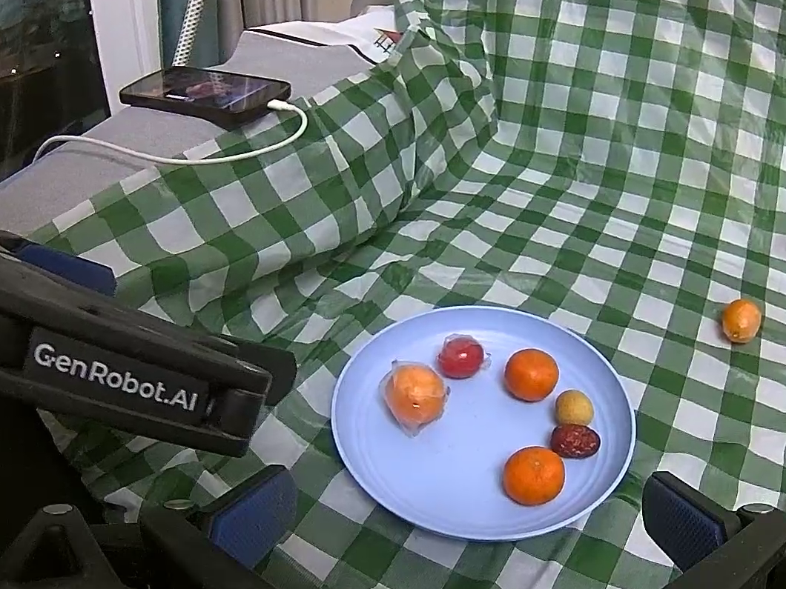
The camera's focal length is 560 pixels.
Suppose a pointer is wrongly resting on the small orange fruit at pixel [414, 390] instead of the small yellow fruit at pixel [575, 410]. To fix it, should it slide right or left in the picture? Right
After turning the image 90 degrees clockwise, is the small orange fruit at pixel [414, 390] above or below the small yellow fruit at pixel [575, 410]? Above
